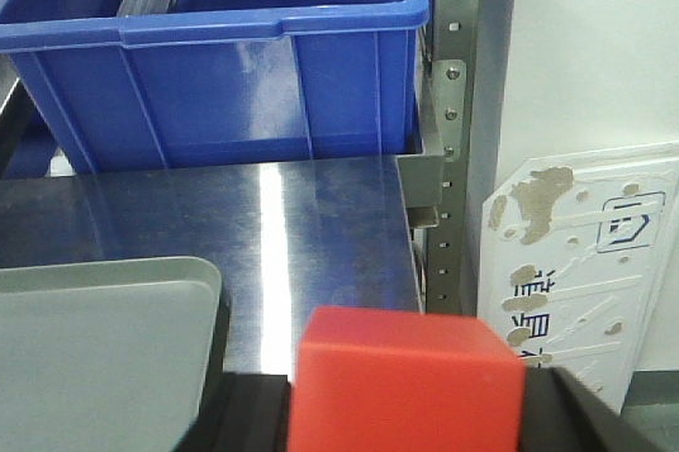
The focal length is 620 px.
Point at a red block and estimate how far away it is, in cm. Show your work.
Location: (407, 403)
Edge pixels: (289, 433), (516, 451)
Span in pixels = sqrt((516 - 289)^2 + (451 - 433)^2) = 228 px
True span: about 3.3 cm
Depth = focal length * true span / span in pixels = 620 * 3.3 / 228 = 9.0 cm
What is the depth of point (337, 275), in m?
0.46
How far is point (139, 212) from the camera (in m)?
0.53
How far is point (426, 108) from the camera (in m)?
0.66
